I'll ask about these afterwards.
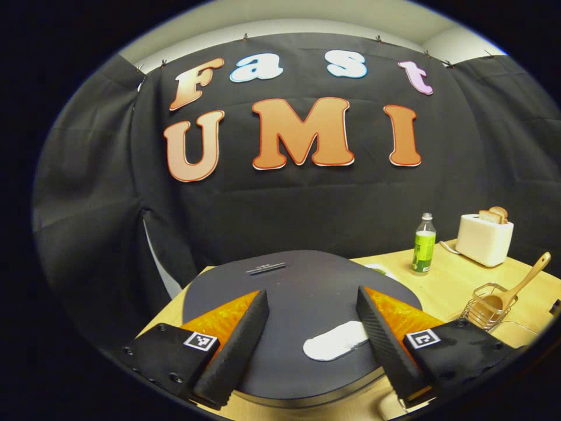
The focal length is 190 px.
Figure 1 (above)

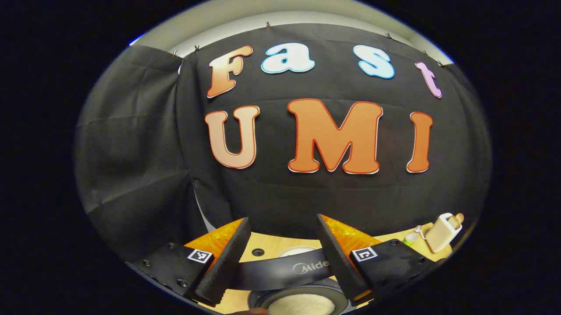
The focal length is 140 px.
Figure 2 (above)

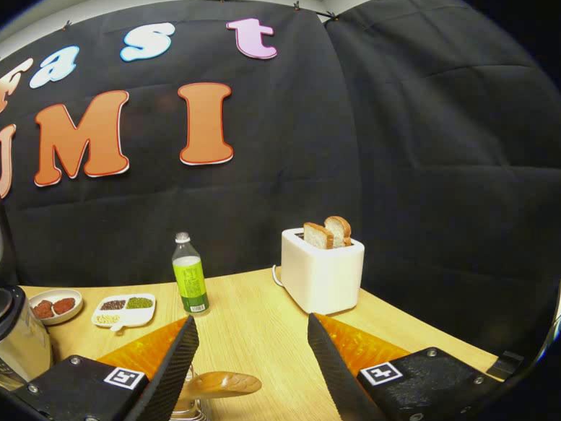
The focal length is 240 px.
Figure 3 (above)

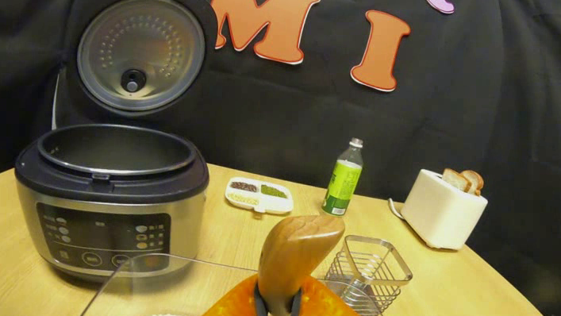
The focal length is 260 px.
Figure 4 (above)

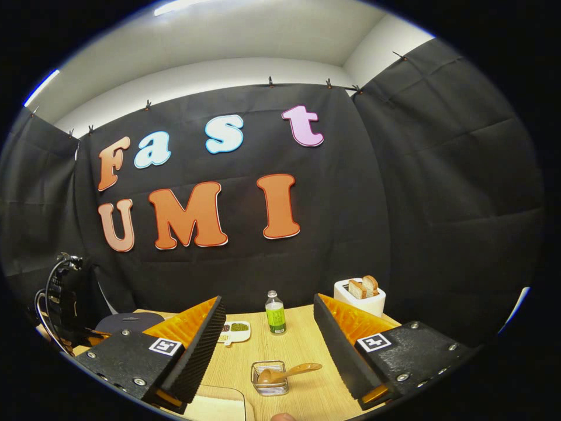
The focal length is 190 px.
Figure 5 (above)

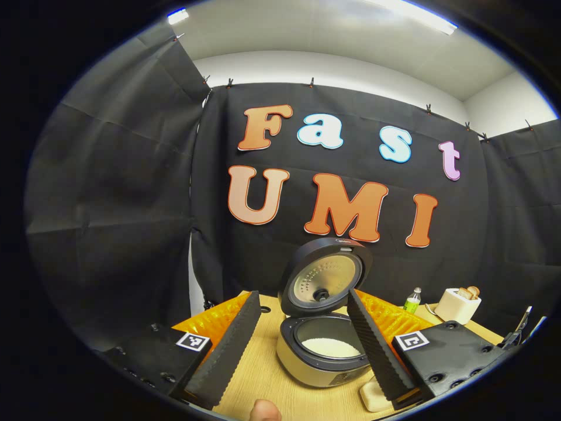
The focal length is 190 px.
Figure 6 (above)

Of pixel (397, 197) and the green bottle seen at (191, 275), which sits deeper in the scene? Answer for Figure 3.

Pixel (397, 197)

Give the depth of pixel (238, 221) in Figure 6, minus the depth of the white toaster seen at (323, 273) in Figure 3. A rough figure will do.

56 cm

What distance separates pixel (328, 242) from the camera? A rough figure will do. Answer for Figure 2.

Approximately 10 cm

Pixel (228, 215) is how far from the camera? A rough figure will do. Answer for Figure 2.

Approximately 84 cm

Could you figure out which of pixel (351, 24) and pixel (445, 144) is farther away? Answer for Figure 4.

Pixel (445, 144)

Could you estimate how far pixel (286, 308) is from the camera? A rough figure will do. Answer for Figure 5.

Approximately 74 cm

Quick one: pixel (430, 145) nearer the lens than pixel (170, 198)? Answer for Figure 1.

Yes

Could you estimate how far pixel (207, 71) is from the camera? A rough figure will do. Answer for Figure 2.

Approximately 56 cm

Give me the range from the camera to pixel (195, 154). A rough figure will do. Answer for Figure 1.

Approximately 69 cm

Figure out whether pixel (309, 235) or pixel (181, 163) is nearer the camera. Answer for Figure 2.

Pixel (309, 235)

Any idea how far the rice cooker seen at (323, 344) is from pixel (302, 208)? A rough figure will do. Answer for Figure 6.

Approximately 64 cm

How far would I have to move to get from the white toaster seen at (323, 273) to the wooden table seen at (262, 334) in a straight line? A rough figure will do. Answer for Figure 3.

Approximately 17 cm

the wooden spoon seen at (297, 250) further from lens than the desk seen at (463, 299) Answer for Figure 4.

No

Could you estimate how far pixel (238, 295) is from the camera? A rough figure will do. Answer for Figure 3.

Approximately 53 cm

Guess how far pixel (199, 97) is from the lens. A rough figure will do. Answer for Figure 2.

Approximately 63 cm

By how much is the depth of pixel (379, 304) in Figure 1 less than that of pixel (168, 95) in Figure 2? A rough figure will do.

48 cm

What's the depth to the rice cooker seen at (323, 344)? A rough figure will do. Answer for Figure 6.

Approximately 40 cm

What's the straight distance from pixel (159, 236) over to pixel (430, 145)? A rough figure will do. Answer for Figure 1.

Approximately 134 cm

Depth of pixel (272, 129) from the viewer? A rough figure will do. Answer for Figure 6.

Approximately 90 cm

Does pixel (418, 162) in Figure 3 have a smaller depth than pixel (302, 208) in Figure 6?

Yes

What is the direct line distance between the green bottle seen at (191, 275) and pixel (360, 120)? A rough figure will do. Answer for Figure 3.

Approximately 81 cm

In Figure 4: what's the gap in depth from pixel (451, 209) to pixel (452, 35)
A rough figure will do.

Approximately 21 cm

